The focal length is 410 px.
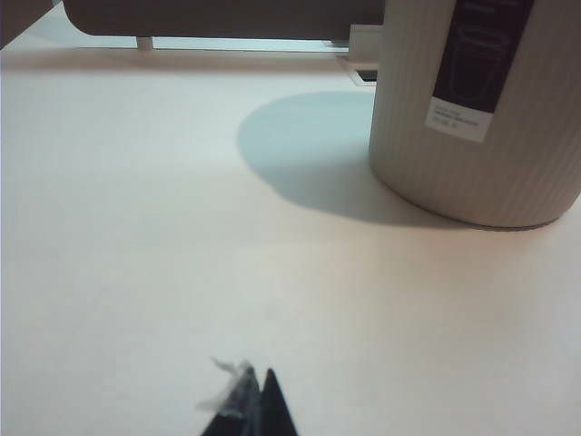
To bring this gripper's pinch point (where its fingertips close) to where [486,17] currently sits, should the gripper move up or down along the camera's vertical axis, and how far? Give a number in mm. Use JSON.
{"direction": "up", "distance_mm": 158}

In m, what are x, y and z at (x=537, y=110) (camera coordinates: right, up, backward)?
(0.154, 0.070, -0.266)

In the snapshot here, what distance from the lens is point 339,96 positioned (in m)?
0.555

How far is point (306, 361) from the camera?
0.764 feet

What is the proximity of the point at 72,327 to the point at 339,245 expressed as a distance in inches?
7.19

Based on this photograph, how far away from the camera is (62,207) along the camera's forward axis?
0.328 metres

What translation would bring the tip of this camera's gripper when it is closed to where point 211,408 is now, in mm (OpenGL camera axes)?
(-35, -57, -114)

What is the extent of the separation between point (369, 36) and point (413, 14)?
1.335ft

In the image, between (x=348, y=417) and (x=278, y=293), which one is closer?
(x=348, y=417)

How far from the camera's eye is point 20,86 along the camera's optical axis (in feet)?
1.685

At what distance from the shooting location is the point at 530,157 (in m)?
0.289

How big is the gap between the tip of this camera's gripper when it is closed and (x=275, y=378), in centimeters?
13.7

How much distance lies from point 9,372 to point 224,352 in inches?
4.39

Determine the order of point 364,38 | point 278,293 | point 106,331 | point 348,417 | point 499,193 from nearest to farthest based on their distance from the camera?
point 348,417
point 106,331
point 278,293
point 499,193
point 364,38

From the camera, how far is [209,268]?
0.936 ft

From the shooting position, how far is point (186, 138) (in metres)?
0.434

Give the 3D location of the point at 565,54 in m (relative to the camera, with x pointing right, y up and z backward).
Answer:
(0.157, 0.097, -0.242)

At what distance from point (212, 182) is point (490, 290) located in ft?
0.792

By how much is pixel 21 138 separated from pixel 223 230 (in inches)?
9.96

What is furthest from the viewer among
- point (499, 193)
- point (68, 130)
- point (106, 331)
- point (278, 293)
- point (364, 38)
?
point (364, 38)

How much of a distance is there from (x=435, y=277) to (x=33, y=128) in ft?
1.378

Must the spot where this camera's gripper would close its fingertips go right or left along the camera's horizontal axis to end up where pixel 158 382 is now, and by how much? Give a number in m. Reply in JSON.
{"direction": "left", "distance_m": 0.064}

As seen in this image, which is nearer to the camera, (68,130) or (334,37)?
(68,130)

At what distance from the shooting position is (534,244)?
0.329m

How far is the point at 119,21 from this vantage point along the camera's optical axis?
2.020 feet

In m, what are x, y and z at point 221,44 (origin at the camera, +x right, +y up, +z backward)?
(-0.130, 0.298, -0.705)

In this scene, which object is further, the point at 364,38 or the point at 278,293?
the point at 364,38
